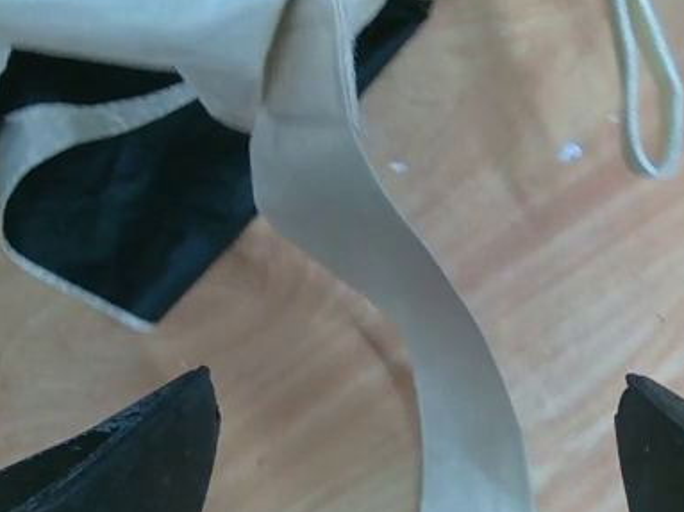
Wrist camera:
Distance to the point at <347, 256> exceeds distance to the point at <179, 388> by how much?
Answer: 5.3 cm
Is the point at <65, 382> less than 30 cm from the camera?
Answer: yes
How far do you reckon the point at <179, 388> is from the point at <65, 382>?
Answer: 6.4 cm
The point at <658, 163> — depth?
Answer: 20.5 cm
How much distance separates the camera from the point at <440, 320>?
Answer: 19.7 cm
